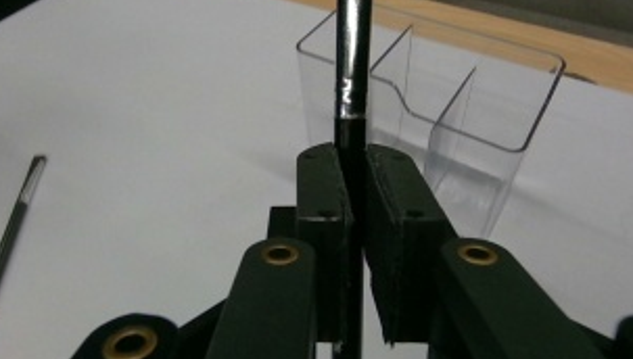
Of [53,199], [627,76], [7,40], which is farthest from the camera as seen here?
[7,40]

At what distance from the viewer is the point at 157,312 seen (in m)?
0.261

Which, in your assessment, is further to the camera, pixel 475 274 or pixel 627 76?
pixel 627 76

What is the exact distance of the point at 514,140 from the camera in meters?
0.258

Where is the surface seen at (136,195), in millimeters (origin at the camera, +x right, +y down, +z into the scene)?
(-125, 11, 314)

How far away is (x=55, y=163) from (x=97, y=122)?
0.048m

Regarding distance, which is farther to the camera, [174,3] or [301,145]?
[174,3]

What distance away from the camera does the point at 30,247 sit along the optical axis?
29.2cm

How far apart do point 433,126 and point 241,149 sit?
0.160m

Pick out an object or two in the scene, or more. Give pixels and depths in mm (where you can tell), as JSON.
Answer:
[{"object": "clear organizer", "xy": [454, 103]}, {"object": "upright makeup brush", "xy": [354, 30], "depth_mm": 89}]

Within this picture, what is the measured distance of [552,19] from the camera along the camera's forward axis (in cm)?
144.3

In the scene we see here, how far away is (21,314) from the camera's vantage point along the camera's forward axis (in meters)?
0.264

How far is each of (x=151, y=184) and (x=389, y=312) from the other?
0.273 meters

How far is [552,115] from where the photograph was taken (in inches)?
13.30

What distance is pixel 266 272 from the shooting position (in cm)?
6.7

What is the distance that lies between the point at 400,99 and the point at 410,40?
0.187 feet

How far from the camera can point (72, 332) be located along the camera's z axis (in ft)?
0.838

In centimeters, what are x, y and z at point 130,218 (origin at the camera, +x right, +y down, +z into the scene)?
(-12.5, 2.6, 30.3)
